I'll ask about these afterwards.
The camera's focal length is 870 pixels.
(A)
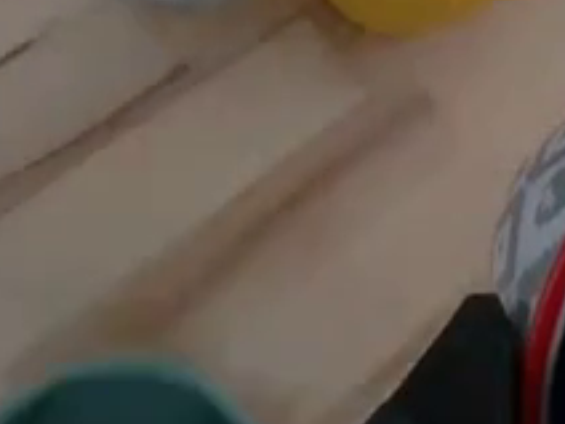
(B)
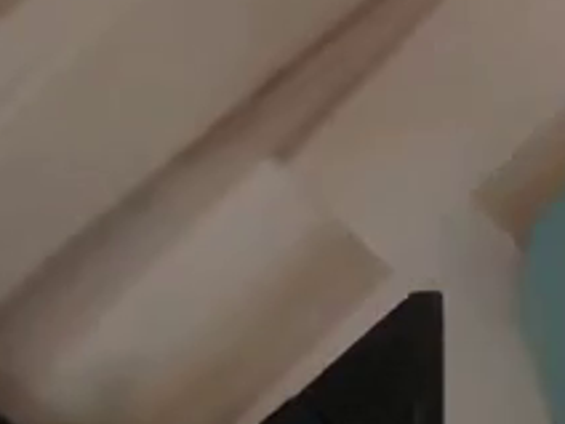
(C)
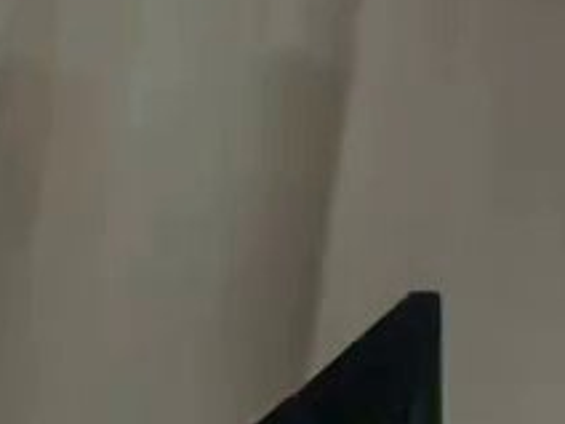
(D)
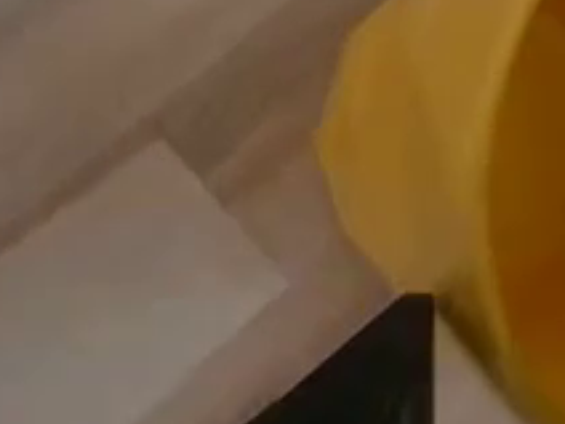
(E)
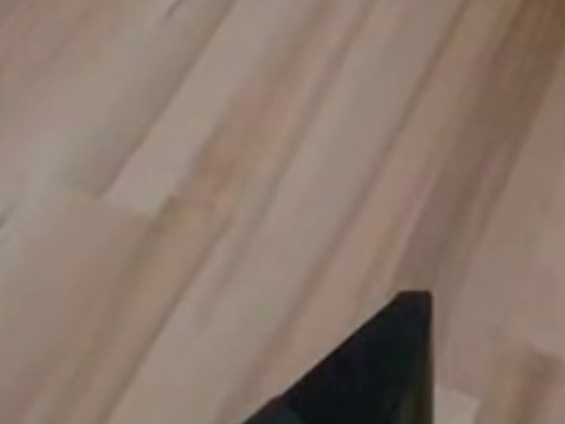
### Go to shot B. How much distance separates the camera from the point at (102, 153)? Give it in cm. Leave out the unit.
22.9

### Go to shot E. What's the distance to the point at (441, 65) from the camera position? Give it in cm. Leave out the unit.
37.2

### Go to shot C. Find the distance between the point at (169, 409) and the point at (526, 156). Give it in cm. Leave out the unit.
19.2

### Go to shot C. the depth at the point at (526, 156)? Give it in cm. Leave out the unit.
19.5

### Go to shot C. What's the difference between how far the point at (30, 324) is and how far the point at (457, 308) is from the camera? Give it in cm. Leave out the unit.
14.2

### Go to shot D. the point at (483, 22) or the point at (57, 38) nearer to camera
point at (483, 22)

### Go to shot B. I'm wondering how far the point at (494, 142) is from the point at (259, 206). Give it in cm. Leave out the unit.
6.4

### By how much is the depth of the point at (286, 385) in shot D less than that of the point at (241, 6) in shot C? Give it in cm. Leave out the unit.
14.8

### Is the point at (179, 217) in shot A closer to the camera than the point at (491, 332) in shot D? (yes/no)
No

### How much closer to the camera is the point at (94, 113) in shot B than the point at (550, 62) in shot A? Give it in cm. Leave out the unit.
15.3

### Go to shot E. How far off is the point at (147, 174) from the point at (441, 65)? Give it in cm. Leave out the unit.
13.1

